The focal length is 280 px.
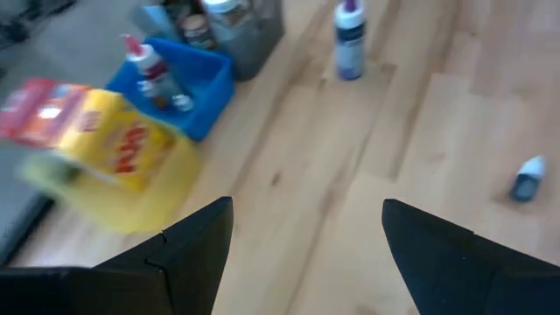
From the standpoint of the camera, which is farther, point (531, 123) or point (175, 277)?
point (531, 123)

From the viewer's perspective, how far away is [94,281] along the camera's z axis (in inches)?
1.56

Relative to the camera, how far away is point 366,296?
269mm

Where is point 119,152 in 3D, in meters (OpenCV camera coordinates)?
(-0.168, -0.008, 0.290)

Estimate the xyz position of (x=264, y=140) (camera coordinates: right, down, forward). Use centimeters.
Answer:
(-2.3, -2.5, 36.4)

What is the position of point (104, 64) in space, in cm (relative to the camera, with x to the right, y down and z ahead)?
(-116.1, -62.5, 183.2)

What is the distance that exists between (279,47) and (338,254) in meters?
0.302

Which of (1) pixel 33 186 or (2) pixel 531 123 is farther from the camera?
(1) pixel 33 186

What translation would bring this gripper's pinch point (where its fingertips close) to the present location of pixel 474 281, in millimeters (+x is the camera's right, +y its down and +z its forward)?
(33, 8, -47)

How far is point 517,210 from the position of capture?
27.1 cm

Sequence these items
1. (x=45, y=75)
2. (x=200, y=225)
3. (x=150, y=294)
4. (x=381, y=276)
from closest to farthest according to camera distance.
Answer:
(x=150, y=294) → (x=200, y=225) → (x=381, y=276) → (x=45, y=75)

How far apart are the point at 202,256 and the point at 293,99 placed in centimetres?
32.3

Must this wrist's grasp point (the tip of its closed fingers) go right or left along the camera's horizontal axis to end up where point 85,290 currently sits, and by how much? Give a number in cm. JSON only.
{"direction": "left", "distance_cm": 3.7}

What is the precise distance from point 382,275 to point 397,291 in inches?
0.74

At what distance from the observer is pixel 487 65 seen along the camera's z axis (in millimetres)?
341

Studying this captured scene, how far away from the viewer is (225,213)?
0.310 feet

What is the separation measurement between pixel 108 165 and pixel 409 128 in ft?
1.077

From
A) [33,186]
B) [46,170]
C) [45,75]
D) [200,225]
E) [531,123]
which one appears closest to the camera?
[200,225]

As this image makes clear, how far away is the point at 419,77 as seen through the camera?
0.353m

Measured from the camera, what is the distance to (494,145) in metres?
0.300

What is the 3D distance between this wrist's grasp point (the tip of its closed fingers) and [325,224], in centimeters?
20.5

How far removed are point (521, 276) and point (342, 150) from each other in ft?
0.936

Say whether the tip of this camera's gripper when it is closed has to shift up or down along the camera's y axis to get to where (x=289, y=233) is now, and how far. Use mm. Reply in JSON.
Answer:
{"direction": "down", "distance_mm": 61}

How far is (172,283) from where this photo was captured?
0.203ft

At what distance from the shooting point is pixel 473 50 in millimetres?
353

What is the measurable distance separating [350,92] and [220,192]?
0.209 m
